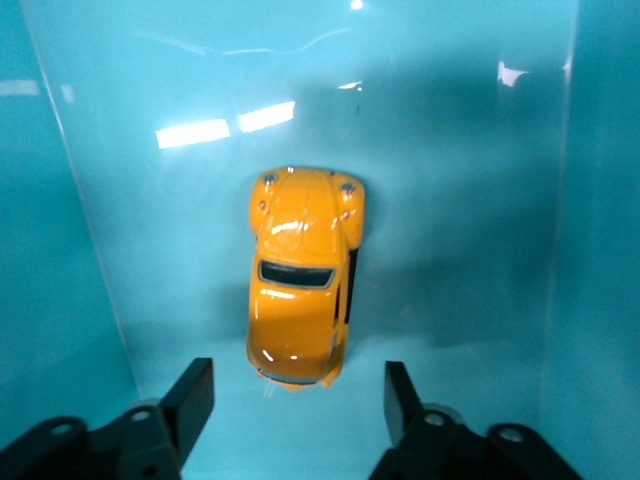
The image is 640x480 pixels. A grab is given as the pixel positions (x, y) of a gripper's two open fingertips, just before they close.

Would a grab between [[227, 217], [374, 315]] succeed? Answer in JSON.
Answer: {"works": true}

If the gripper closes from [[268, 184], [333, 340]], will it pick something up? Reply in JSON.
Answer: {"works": false, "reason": "too_narrow"}

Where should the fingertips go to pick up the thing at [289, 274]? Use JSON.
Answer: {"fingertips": [[239, 258], [378, 276]]}

